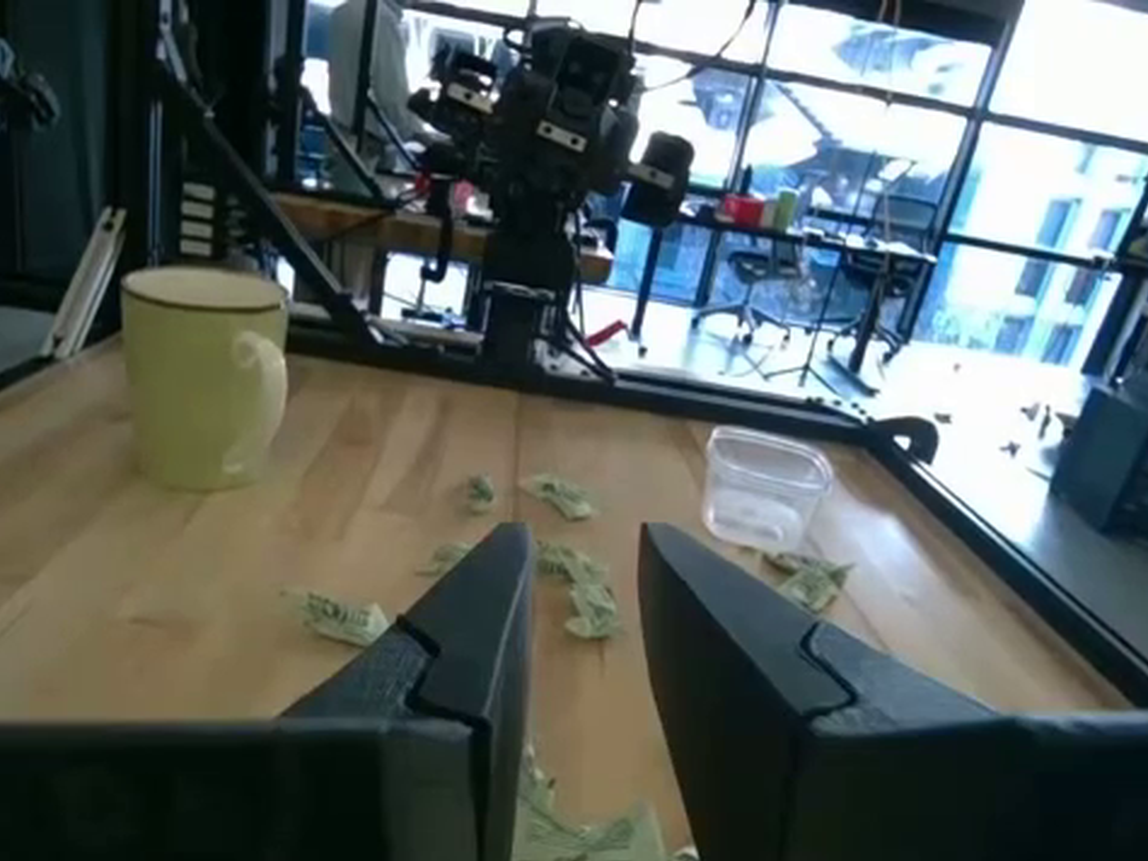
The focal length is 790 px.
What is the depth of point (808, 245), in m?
4.00
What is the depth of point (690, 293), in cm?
410.0
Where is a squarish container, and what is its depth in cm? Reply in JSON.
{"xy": [769, 472], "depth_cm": 53.4}
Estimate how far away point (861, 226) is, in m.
4.20
